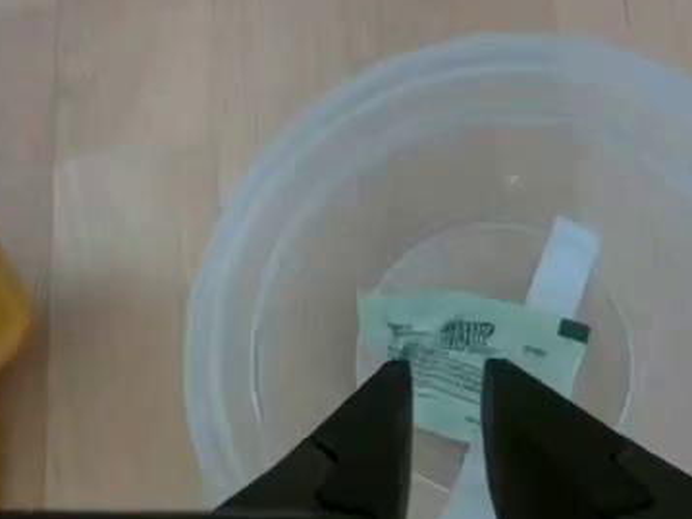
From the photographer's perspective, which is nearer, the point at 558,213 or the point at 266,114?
the point at 558,213

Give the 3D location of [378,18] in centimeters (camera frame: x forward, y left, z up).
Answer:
(17.6, -0.9, 6.7)

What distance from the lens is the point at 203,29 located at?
18.7 cm

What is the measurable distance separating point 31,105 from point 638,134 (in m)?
0.169

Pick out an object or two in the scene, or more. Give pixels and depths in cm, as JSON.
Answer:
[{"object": "pale green packet", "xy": [469, 338], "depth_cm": 14.6}, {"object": "white packet", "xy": [559, 261], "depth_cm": 14.6}]

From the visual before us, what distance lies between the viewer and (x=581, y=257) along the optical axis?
0.145 meters

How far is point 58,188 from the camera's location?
185 mm

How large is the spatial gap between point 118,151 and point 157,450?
0.276 ft

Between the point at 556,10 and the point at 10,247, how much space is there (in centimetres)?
16.5

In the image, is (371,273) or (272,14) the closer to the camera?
(371,273)

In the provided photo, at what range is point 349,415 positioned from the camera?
0.082 m

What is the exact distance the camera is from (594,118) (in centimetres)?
11.4

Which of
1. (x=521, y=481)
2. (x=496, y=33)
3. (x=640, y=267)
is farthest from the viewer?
(x=496, y=33)

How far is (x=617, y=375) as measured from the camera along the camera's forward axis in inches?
5.52

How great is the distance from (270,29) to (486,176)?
0.283ft

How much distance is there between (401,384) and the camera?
93mm

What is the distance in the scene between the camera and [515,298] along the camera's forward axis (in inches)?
5.79

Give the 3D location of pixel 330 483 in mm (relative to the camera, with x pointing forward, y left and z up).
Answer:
(65, 2, -23)
